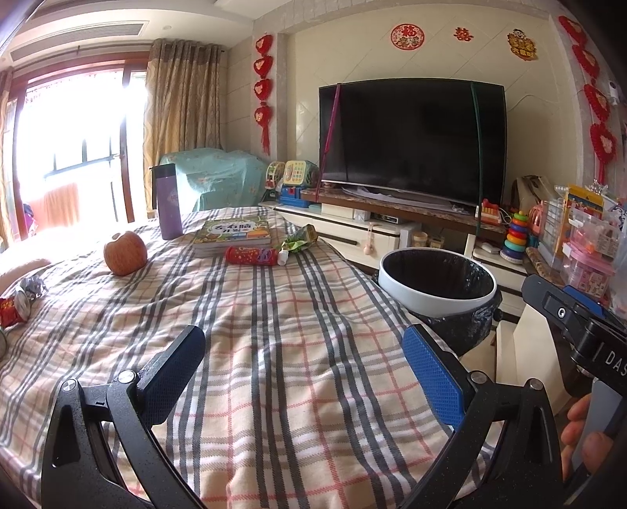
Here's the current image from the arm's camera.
In this image, which is closer: the plaid-covered table near [274, 333] or the point at [115, 236]?
The plaid-covered table near [274, 333]
Out of the red tube near [251, 255] and the point at [139, 114], which one is the farther away?
The point at [139, 114]
In terms of depth, which comes first from the camera: the point at [486, 177] or the point at [183, 130]?
The point at [486, 177]
Estimate how far from the lens the point at [180, 116] is. No need to be exact.
Roughly 201 centimeters
Measure how far the red tube near [251, 255] and the plaid-covered table near [274, 333] are from each other. No need to be exact.
Roughly 19 centimeters
